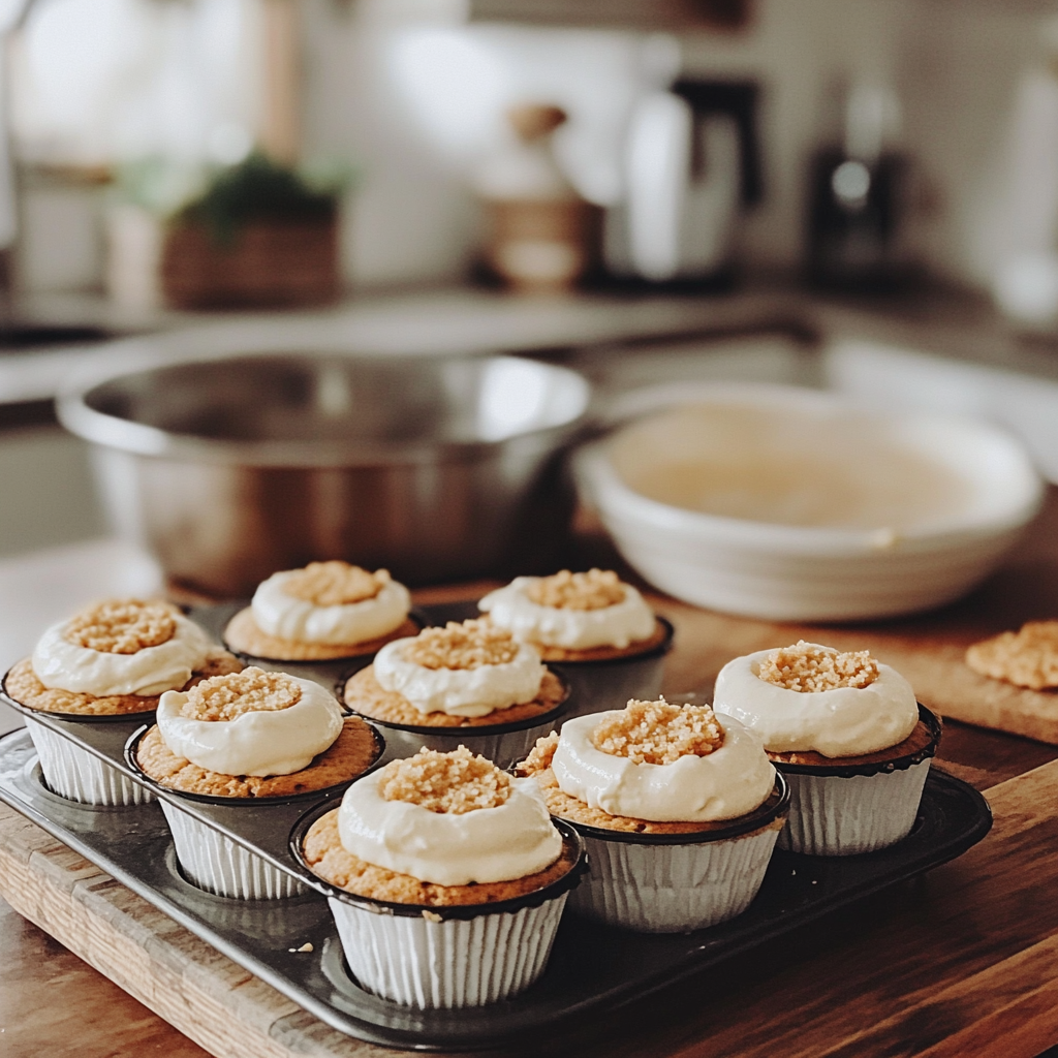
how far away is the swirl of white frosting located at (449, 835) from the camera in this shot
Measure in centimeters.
61.7 cm
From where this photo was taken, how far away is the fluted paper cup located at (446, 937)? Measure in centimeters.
60.2 cm
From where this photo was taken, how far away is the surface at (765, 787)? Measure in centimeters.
66.1 cm
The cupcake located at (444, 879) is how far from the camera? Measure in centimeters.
61.4 cm
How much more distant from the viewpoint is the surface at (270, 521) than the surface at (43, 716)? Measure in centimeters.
18.5 cm
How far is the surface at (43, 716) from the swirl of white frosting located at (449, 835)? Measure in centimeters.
17.4 cm
